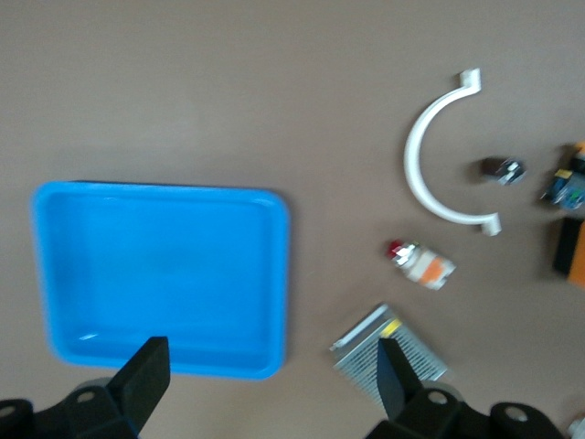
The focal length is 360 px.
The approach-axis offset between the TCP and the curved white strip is two hundred fifty-six millimetres.
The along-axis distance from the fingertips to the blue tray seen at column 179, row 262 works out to three hundred twenty-four millimetres.
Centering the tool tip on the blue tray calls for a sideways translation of one hundred fifty millimetres to the left.
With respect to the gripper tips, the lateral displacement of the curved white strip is two hundred ten millimetres to the right.
